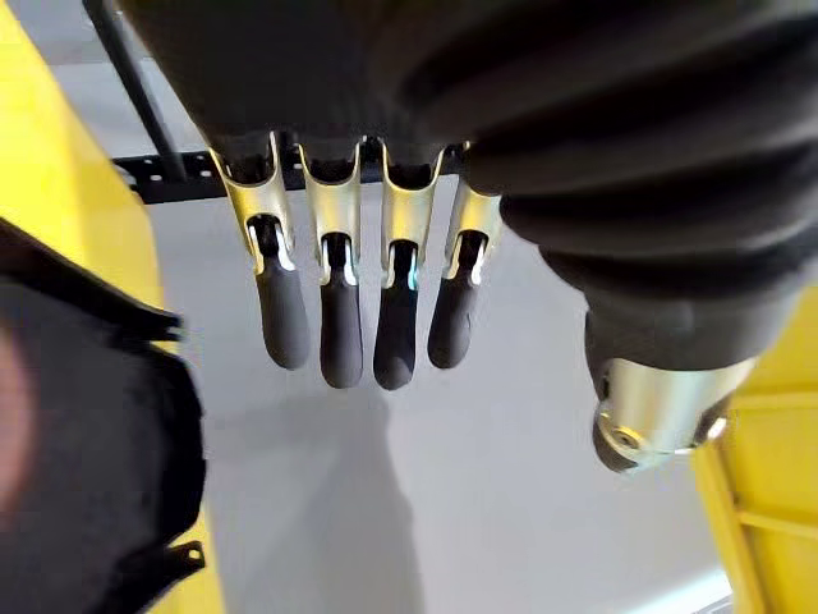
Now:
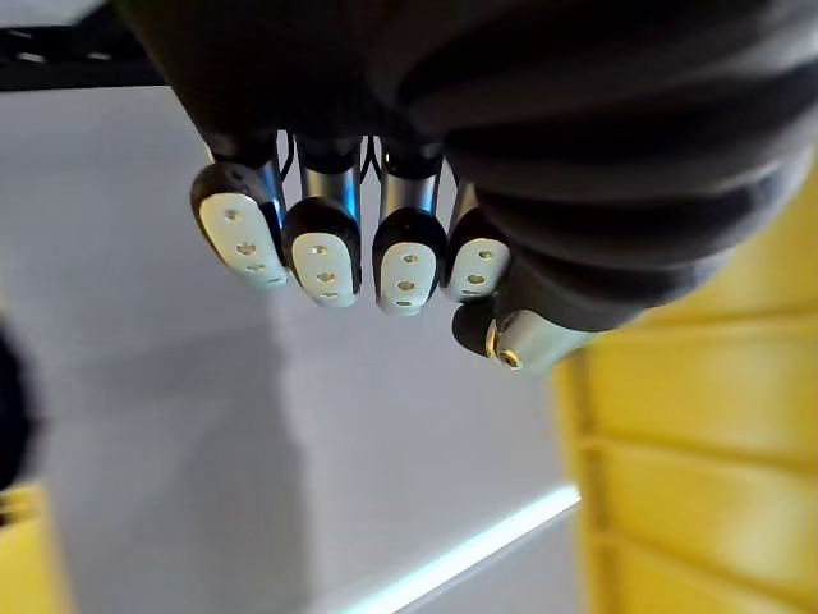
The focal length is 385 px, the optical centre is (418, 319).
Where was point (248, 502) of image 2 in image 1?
[289, 554]
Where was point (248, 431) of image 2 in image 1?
[298, 480]
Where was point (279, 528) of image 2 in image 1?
[314, 588]
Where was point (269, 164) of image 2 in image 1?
on the gripper
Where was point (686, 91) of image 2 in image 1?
on the gripper
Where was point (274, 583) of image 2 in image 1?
out of view
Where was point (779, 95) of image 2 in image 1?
on the gripper
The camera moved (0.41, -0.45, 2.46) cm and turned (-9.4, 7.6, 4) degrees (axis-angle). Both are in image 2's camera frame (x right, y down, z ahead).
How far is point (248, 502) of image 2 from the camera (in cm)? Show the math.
Match in image 1: (289, 554)
Lens distortion: small
Corrected for the turn = (289, 554) rotated by (9.4, -7.6, -4) degrees = (257, 493)
Shift in x = 257 - 248 = 9 px, too small to triangulate
Depth ~ 64.9 cm
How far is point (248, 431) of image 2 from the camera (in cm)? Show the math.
Match in image 1: (298, 480)
Lens distortion: small
Corrected for the turn = (298, 480) rotated by (9.4, -7.6, -4) degrees = (257, 425)
Shift in x = 257 - 248 = 9 px, too small to triangulate
Depth ~ 65.4 cm
